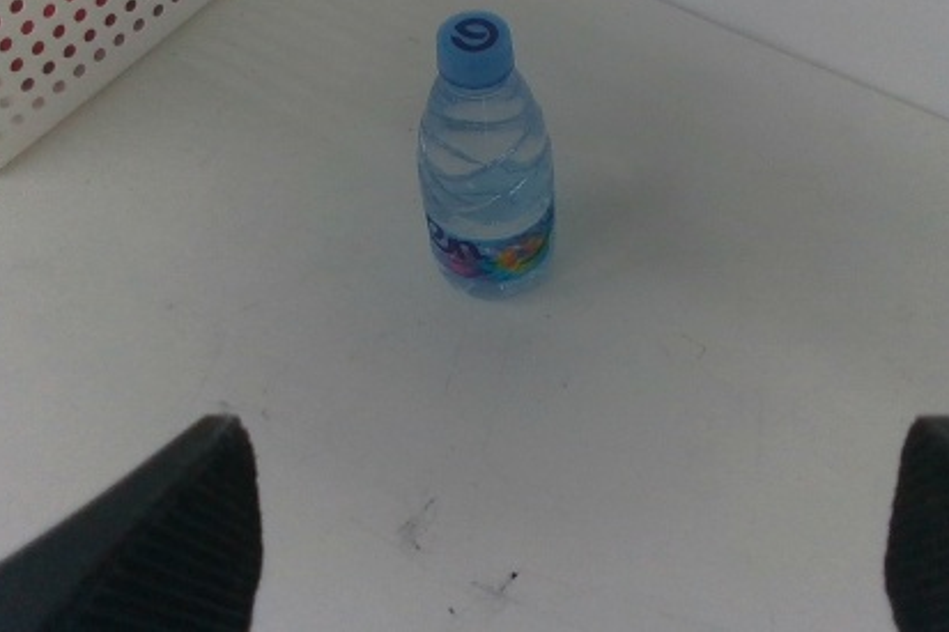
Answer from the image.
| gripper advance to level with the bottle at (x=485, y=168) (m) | 0.334 |
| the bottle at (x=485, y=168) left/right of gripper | left |
